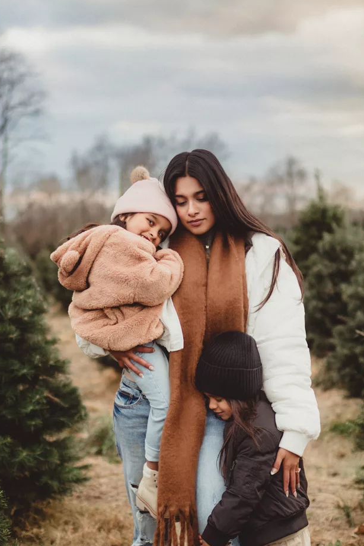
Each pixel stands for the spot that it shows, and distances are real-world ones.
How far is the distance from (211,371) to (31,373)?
215 centimetres

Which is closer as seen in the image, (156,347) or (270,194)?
(156,347)

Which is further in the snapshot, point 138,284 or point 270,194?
point 270,194

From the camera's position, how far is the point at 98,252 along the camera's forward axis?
2771 mm

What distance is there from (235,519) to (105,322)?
2.97ft

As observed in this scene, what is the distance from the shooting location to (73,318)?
284 cm

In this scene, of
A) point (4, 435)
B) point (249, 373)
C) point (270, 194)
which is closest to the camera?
point (249, 373)

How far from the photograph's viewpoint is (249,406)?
2.61 meters

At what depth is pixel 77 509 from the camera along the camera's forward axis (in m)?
4.89

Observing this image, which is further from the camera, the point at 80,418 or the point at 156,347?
the point at 80,418

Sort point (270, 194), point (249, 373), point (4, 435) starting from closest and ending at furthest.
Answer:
point (249, 373)
point (4, 435)
point (270, 194)

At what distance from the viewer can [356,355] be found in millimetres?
7712

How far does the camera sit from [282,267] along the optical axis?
282 cm

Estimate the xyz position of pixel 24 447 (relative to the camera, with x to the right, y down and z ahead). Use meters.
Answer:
(-1.00, 1.10, 4.41)

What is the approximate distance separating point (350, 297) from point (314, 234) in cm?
232

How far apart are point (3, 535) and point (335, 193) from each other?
47.4ft

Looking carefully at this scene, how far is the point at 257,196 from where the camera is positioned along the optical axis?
50507 millimetres

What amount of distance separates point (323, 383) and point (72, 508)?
14.1 feet

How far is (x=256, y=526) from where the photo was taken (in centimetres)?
253

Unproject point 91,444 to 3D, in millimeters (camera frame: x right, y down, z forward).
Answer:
(-919, 1722, 7009)

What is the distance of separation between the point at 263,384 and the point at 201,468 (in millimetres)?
399

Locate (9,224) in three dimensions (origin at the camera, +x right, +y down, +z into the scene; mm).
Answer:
(-7376, -2036, 30925)

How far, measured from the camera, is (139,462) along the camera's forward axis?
9.18ft
